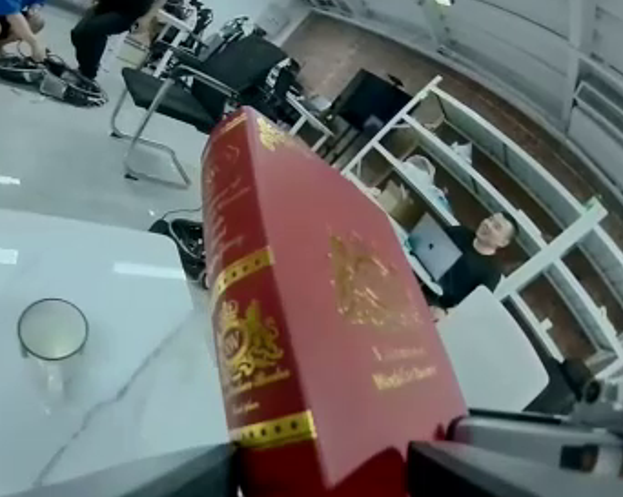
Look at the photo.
Weighing the surface at <554, 439> against the surface at <133, 439> for camera distance, the nearer is the surface at <554, 439>.
Measured from the camera, the farther of the surface at <447, 341> and the surface at <419, 119> is the surface at <419, 119>.
Between the surface at <556, 328> and the surface at <374, 173>, the one that lies farther from the camera is the surface at <374, 173>.
Seen from the camera, the surface at <164, 321> lies at a depth of 16.6 inches.
Straight-line distance, the surface at <556, 328> to the surface at <419, 119>: 108.5 inches.
The estimated distance from the surface at <133, 439> to the surface at <164, 321> is 8.0 inches.
The actual distance between the surface at <447, 341> and the surface at <554, 439> is close to 31.6 inches.
